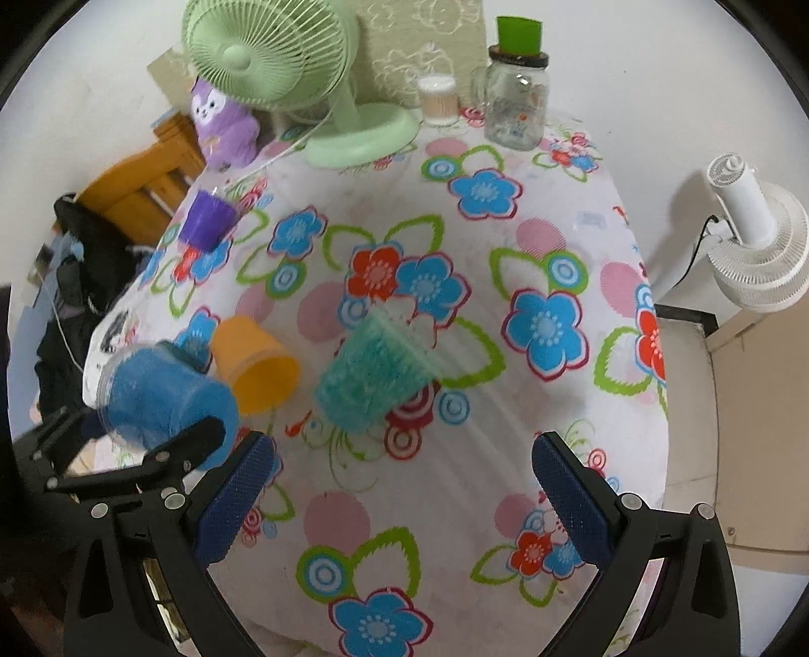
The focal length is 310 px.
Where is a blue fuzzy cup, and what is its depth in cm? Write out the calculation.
Location: (380, 366)
Opposite edges: (343, 344), (396, 408)
Apparent size = sqrt((396 - 343)^2 + (408 - 344)^2) = 83 px
Actual size ≈ 5.6 cm
Distance from the camera = focal length * actual size / apparent size = 310 * 5.6 / 83 = 20.9 cm
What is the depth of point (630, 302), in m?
0.241
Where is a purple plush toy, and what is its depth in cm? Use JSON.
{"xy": [226, 124], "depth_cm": 35.3}
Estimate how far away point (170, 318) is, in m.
0.332
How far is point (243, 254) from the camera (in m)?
0.342
